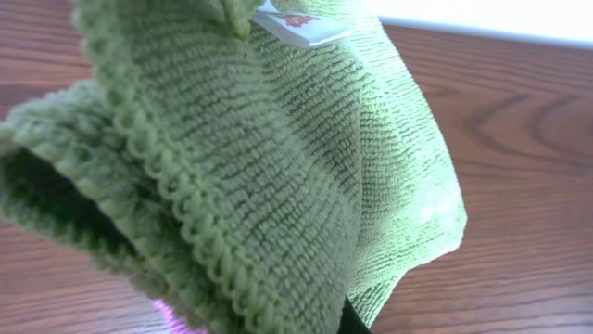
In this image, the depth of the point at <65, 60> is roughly 21.2 centimetres.
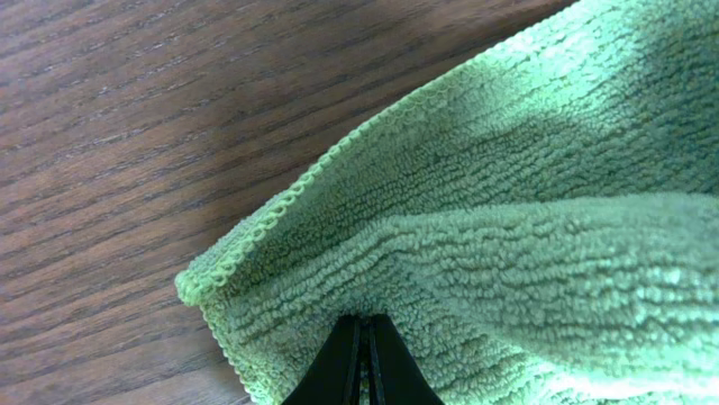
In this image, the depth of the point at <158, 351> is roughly 10.1 centimetres.
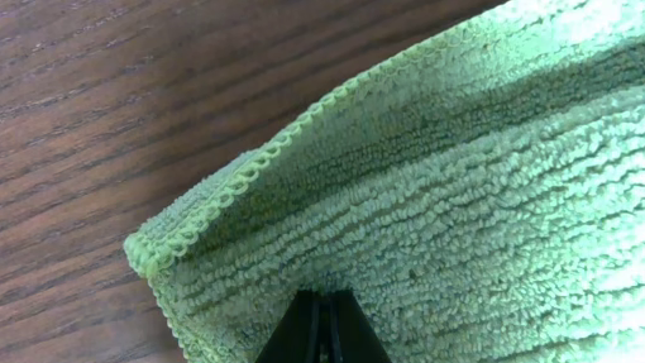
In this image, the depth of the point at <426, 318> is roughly 9.2 centimetres.
